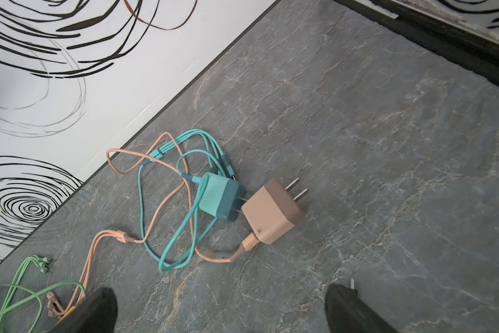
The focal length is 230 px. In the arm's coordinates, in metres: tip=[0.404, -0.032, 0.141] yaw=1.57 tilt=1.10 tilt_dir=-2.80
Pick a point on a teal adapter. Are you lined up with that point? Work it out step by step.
Teal adapter: pixel (223, 196)
Going straight down, the gripper lands at: (302, 302)
Gap right in the picture ≈ -0.057 m
Gap up in the picture ≈ 0.092 m
Picture right, in the arm's axes = (cos(yaw), sin(yaw)) = (cos(1.57), sin(1.57)) = (0.001, 1.000)
Picture up, in the arm's axes = (-sin(yaw), cos(yaw)) = (-1.000, 0.001)
Move = gap right · picture right + gap up · picture up = -0.057 · (0.001, 1.000) + 0.092 · (-1.000, 0.001) = (-0.092, -0.057) m
Goal = tip + move = (0.404, -0.032) + (-0.092, -0.057) = (0.312, -0.089) m
Distance to move = √((-0.092)² + (-0.057)²) = 0.108 m
Lined up (within 0.02 m)? 0.108 ≥ 0.02, so no
